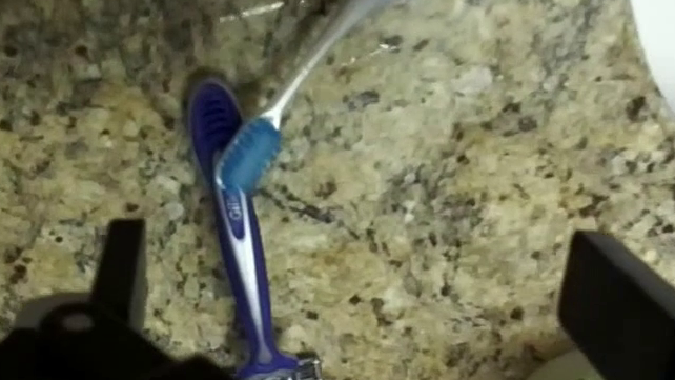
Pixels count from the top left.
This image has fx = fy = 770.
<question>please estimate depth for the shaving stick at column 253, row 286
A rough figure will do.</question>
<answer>From the lens, the shaving stick at column 253, row 286 is about 10 inches away.</answer>
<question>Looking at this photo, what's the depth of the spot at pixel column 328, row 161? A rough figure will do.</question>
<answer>The camera is separated from the spot at pixel column 328, row 161 by 10 inches.</answer>
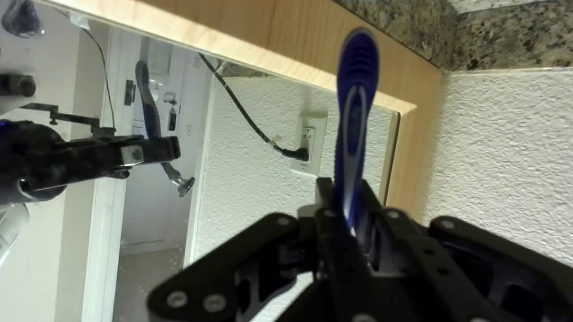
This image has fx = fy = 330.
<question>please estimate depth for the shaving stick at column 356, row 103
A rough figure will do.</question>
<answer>From the lens, the shaving stick at column 356, row 103 is about 5 inches away.</answer>
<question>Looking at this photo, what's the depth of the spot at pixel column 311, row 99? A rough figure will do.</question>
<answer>The camera is separated from the spot at pixel column 311, row 99 by 24 inches.</answer>
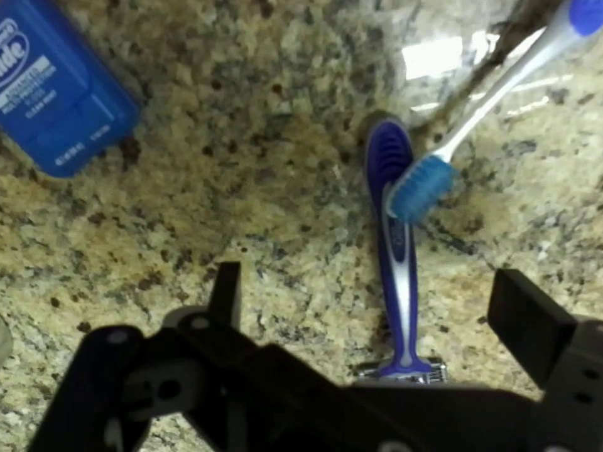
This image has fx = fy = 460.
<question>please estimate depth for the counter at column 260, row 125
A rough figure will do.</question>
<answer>From the lens, the counter at column 260, row 125 is about 6 inches away.</answer>
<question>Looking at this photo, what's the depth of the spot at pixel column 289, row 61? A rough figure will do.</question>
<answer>The camera is separated from the spot at pixel column 289, row 61 by 6 inches.</answer>
